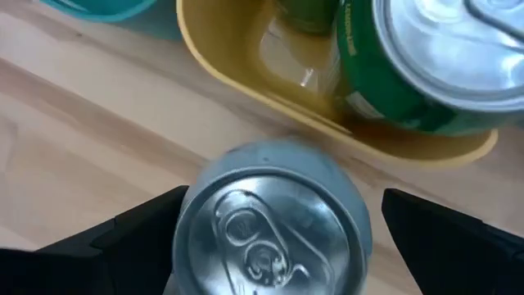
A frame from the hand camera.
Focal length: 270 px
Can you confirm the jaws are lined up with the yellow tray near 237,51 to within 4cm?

No.

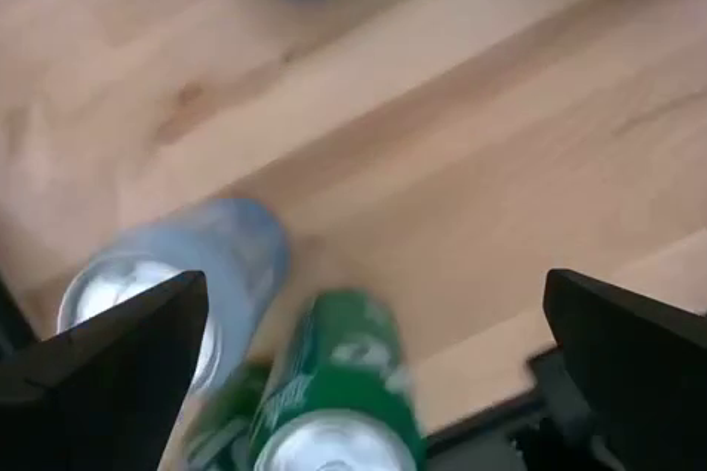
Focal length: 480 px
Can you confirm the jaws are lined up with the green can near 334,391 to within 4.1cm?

No.

